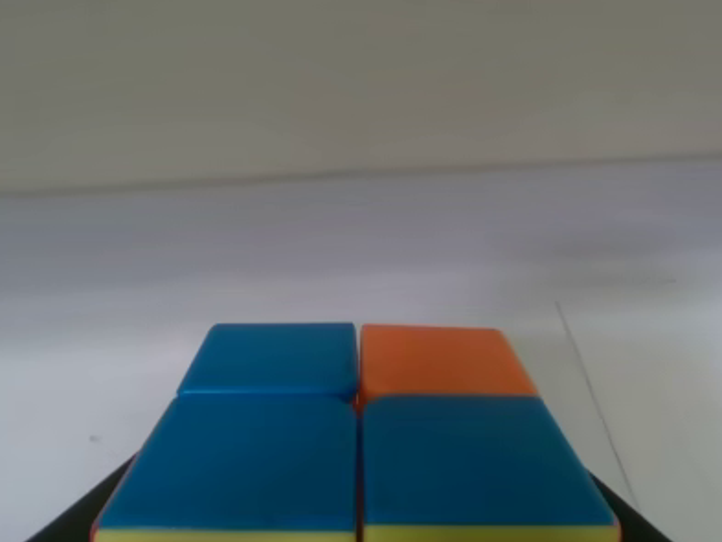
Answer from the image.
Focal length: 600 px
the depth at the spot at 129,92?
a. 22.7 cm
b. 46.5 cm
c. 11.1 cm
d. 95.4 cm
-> a. 22.7 cm
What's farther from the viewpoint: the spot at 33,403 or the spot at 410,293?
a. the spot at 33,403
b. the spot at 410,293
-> b. the spot at 410,293
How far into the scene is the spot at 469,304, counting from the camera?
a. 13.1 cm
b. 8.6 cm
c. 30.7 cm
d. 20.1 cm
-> d. 20.1 cm
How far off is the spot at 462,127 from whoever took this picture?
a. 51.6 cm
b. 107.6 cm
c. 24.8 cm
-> c. 24.8 cm
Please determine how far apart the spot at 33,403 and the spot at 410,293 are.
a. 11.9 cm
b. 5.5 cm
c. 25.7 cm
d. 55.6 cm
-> a. 11.9 cm
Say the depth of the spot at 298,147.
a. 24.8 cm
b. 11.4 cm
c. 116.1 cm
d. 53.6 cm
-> a. 24.8 cm
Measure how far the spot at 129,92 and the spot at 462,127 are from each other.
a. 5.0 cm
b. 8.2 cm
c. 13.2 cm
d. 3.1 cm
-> c. 13.2 cm
